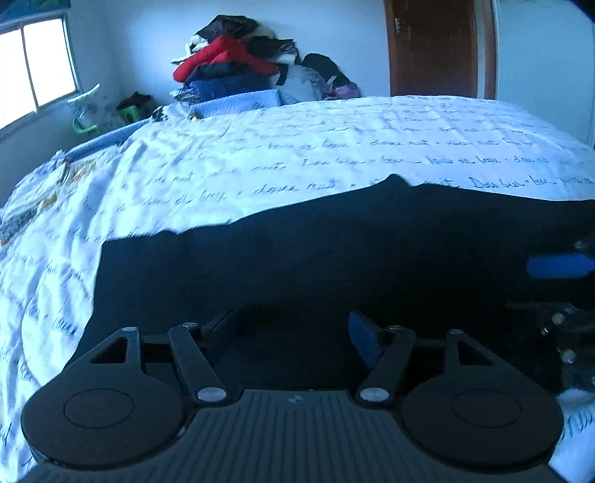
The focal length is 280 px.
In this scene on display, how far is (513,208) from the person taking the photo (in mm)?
210

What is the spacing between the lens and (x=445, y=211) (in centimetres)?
21.9

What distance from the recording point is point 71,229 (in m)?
0.296

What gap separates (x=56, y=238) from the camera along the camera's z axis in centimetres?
29.8

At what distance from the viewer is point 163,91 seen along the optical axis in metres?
2.233

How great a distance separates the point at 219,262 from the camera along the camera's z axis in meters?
0.210

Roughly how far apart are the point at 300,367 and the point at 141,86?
3.134 m

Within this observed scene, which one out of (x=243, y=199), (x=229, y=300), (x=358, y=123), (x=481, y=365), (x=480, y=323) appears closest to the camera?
(x=481, y=365)

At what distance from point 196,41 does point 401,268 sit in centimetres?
234.5

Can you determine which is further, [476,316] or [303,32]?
[303,32]

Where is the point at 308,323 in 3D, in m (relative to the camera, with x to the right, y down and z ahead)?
(0.009, 0.043, 0.159)

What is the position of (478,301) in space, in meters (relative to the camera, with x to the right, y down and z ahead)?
(0.120, 0.034, 0.149)

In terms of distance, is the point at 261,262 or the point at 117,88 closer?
the point at 261,262

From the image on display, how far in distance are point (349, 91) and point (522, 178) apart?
2.013m

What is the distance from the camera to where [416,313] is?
0.157 metres

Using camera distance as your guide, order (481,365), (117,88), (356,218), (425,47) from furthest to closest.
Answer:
(117,88) → (425,47) → (356,218) → (481,365)

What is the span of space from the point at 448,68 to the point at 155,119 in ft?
7.819

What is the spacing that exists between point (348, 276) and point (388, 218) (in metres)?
0.072

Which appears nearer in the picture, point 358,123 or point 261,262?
point 261,262

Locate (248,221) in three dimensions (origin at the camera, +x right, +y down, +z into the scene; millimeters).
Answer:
(-40, -25, 247)

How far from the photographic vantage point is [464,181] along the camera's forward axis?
269 millimetres

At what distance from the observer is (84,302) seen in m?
0.201

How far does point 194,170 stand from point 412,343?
0.385 meters
